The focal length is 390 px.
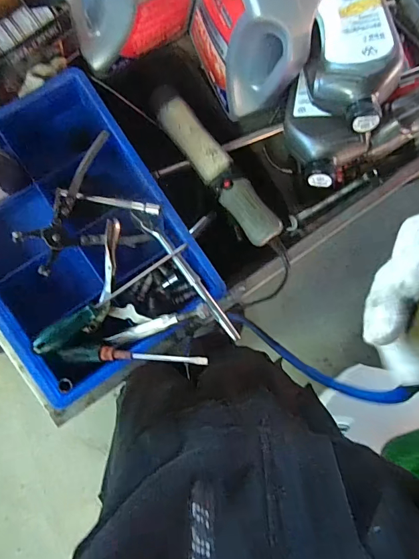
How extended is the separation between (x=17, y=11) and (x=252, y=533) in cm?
61.1

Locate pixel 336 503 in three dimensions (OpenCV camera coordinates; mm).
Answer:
(91, 162, 303)

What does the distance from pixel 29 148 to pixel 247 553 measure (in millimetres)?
517

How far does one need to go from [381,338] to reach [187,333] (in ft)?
1.139

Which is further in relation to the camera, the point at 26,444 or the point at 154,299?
the point at 26,444

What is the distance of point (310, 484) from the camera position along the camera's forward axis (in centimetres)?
31.6

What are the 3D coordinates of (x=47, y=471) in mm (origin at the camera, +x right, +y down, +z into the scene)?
(-615, 714, 1467)

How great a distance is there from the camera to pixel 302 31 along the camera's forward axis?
1.537 feet

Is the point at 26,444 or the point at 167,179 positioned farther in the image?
the point at 26,444

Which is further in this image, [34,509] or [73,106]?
[34,509]

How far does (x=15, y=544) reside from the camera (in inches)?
54.17

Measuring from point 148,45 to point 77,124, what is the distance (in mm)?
195

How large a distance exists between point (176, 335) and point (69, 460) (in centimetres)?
122.9

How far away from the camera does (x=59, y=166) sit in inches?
21.33

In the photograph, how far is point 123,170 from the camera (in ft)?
1.890

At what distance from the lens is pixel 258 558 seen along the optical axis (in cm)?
26.5

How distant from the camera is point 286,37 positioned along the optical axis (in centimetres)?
47.1

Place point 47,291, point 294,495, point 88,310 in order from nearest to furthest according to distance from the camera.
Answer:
1. point 294,495
2. point 88,310
3. point 47,291

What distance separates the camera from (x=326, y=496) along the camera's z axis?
308 millimetres

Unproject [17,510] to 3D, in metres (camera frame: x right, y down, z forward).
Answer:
(-0.692, 0.819, 1.402)

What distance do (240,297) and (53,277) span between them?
0.921 feet

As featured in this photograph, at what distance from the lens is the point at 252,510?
30.0 centimetres

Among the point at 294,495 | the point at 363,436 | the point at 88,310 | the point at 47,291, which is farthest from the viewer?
the point at 363,436
